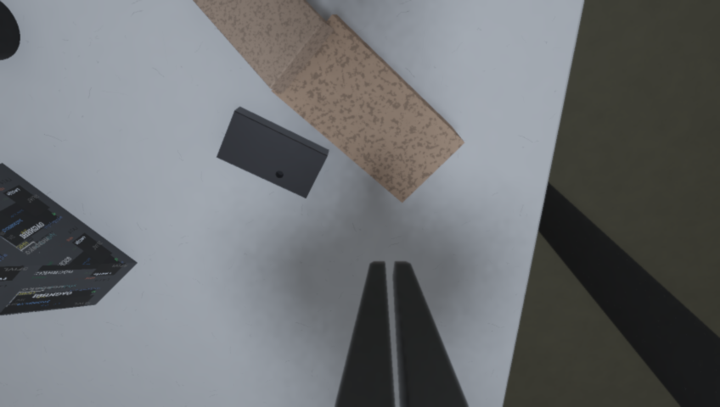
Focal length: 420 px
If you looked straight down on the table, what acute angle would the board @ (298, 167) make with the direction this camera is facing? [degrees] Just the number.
63
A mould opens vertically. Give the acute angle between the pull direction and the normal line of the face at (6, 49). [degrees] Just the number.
90
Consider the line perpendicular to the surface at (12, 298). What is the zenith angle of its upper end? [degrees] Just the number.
51
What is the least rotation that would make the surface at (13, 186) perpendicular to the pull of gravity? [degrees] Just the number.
90
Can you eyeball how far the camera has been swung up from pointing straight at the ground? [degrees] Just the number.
25
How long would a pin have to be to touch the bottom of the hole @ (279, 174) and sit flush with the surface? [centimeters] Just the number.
0.6
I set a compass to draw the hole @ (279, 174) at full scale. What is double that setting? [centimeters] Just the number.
0.5
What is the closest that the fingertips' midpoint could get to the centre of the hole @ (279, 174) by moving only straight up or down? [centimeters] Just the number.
7.0
